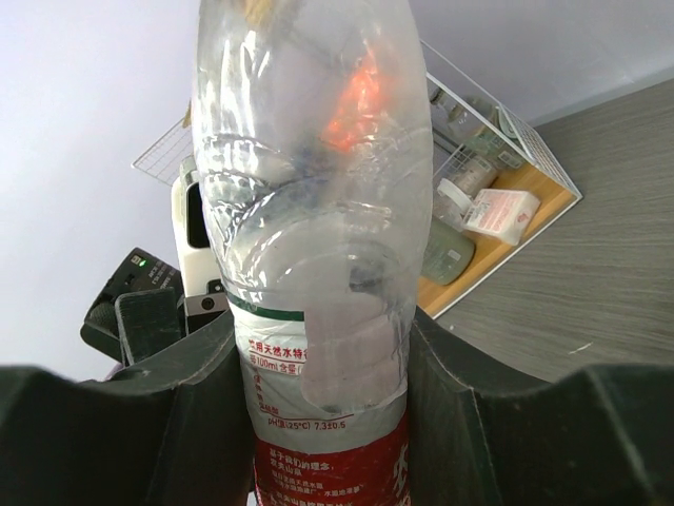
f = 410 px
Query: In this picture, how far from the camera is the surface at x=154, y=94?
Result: Approximately 709 mm
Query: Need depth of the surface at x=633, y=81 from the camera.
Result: Approximately 516 mm
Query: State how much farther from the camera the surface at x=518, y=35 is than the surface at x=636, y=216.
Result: Approximately 143 mm
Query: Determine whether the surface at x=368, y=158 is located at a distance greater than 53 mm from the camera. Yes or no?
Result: Yes
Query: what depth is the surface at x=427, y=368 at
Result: Approximately 91 mm
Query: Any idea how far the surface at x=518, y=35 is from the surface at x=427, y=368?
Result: Approximately 607 mm
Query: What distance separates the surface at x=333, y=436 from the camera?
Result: Approximately 94 mm
